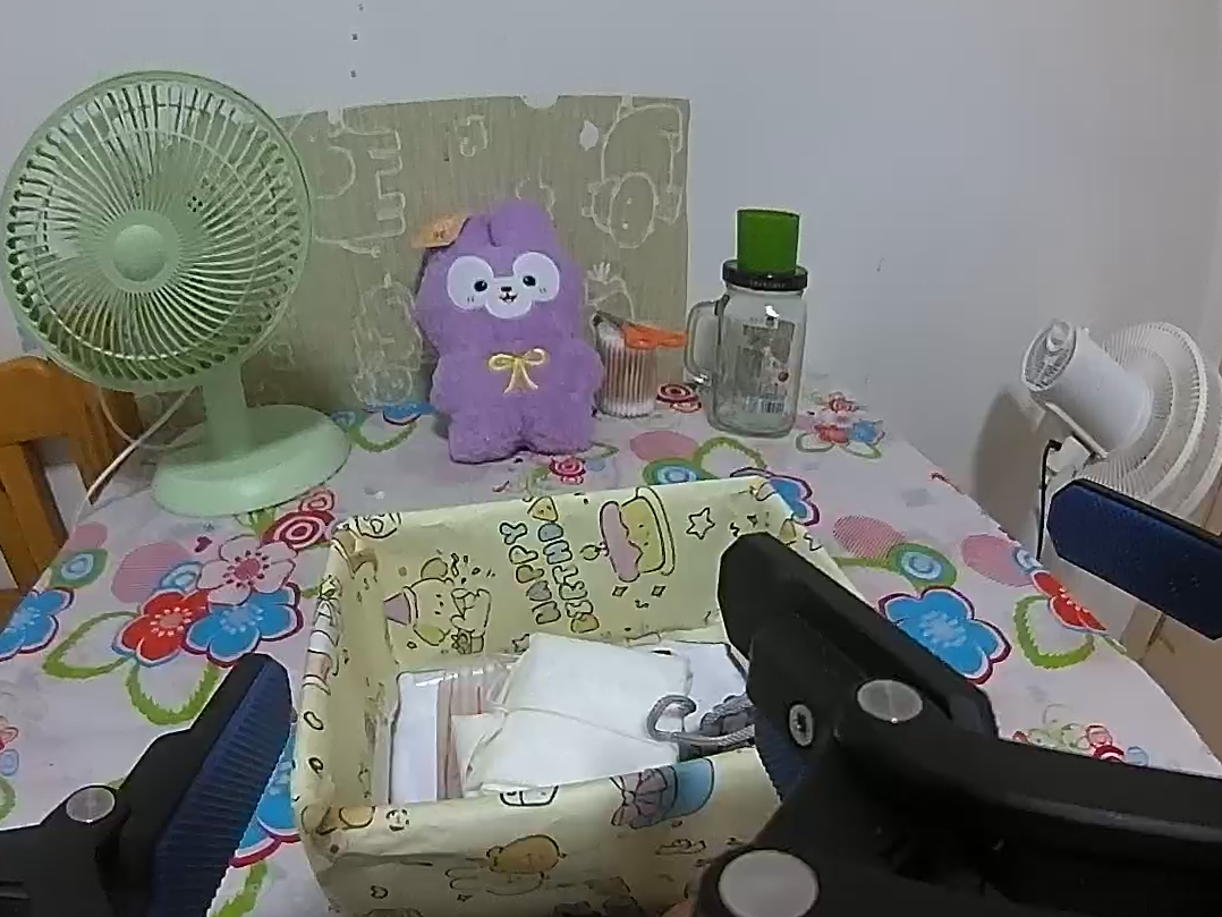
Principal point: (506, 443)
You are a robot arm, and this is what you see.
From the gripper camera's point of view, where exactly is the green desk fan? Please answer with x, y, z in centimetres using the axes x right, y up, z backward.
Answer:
-21.6, 16.0, -35.5
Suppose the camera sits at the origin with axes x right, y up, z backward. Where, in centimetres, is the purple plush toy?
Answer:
-1.3, 13.8, -53.6
